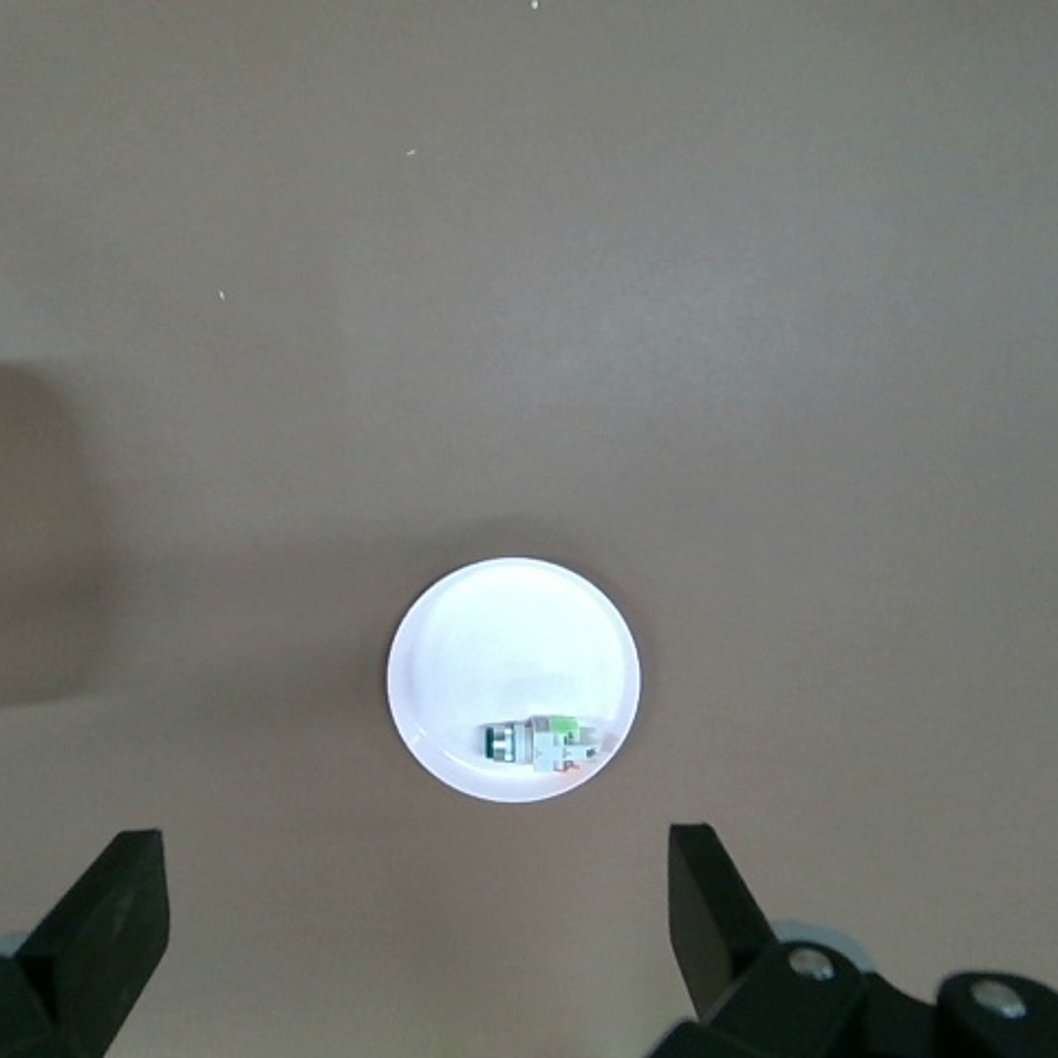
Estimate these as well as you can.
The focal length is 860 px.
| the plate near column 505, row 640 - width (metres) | 0.184 |
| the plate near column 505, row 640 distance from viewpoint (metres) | 0.631 |
